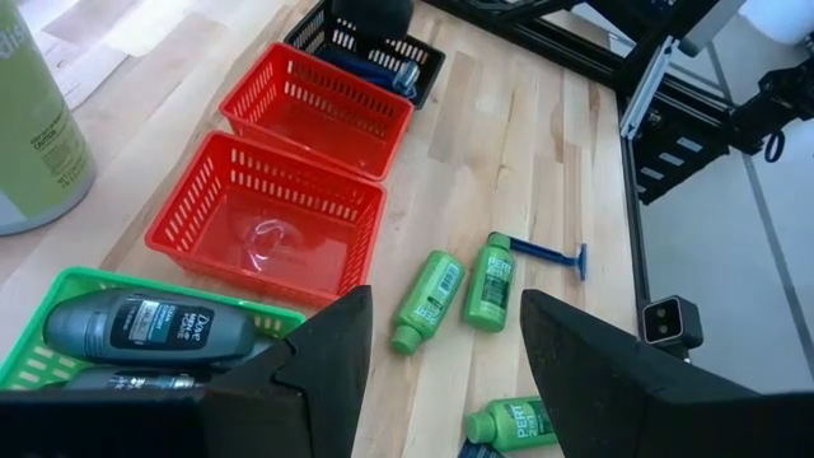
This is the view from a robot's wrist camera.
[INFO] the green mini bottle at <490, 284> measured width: 1.5 inches
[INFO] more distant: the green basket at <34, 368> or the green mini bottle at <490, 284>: the green mini bottle
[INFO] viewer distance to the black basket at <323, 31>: 19.1 inches
